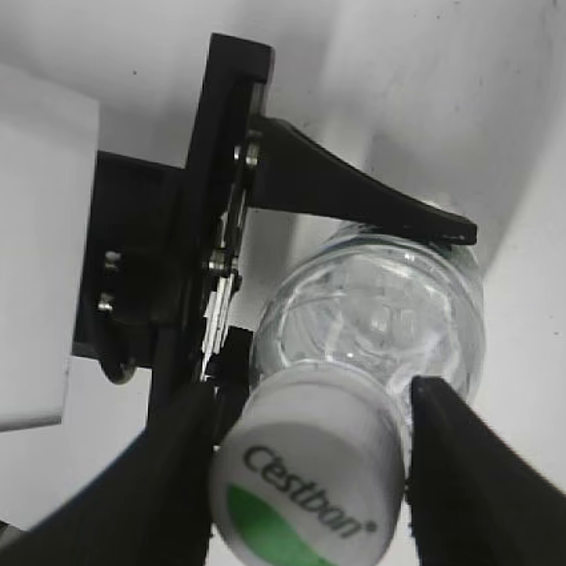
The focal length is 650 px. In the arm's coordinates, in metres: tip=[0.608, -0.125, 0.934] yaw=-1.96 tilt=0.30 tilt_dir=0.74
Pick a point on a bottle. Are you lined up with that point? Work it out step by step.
Bottle: at (378, 312)
Going straight down, the gripper lands at: (315, 431)
Gap right in the picture ≈ 0.005 m
Gap up in the picture ≈ 0.010 m
Picture right, in the arm's axes = (cos(yaw), sin(yaw)) = (cos(-1.96), sin(-1.96)) = (-0.379, -0.925)
Picture up, in the arm's axes = (-sin(yaw), cos(yaw)) = (0.925, -0.379)
Move = gap right × picture right + gap up × picture up = 0.005 × (-0.379, -0.925) + 0.010 × (0.925, -0.379) = (0.007, -0.008) m
Goal = tip + move = (0.608, -0.125) + (0.007, -0.008) = (0.615, -0.133) m
Distance to move = √(0.007² + (-0.008)²) = 0.011 m
Lined up (within 0.02 m)? 0.011 < 0.02, so yes
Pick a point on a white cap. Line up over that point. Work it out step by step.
White cap: at (308, 472)
Going straight down, the gripper lands at: (315, 431)
Gap right in the picture ≈ 0.004 m
Gap up in the picture ≈ 0.004 m
Picture right, in the arm's axes = (cos(yaw), sin(yaw)) = (cos(-1.96), sin(-1.96)) = (-0.379, -0.925)
Picture up, in the arm's axes = (-sin(yaw), cos(yaw)) = (0.925, -0.379)
Move = gap right × picture right + gap up × picture up = 0.004 × (-0.379, -0.925) + 0.004 × (0.925, -0.379) = (0.002, -0.005) m
Goal = tip + move = (0.608, -0.125) + (0.002, -0.005) = (0.610, -0.130) m
Distance to move = √(0.002² + (-0.005)²) = 0.005 m
Lined up before moving (within 0.02 m)? 0.005 < 0.02, so yes
